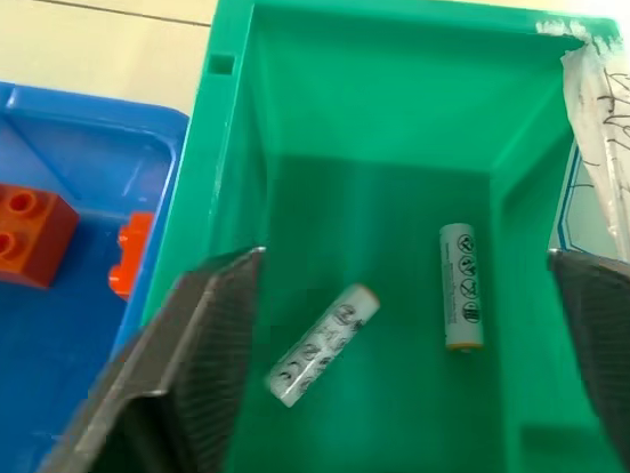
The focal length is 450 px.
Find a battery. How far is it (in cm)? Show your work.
Pixel: (299, 368)
Edge pixels: (275, 395), (368, 290)
Apparent span = √((368 − 275)² + (395 − 290)²) = 140 px
Physical span ≈ 5.5 cm
Depth = focal length × physical span ÷ apparent span = 450 × 5.5 ÷ 140 = 17.7 cm
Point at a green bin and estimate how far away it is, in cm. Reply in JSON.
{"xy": [352, 179], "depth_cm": 21.2}
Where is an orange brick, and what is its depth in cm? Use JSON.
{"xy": [27, 225], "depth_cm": 16.6}
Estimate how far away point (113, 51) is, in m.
0.24
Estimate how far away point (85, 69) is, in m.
0.23
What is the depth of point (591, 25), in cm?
14.4
